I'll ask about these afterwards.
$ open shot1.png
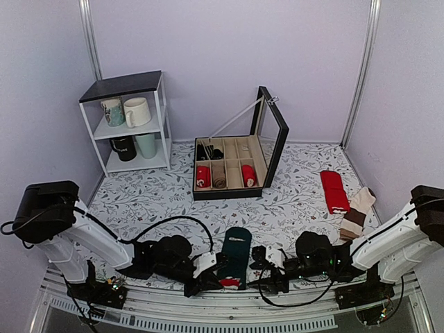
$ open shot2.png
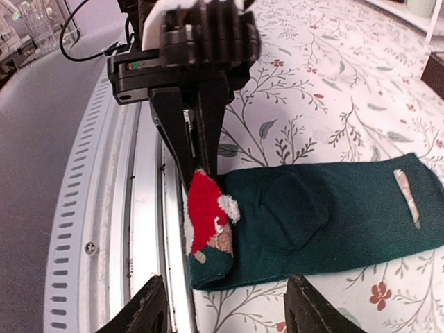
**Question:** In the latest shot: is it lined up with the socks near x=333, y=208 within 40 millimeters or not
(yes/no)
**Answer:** No

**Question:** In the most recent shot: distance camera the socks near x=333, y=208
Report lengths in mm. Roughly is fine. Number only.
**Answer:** 148

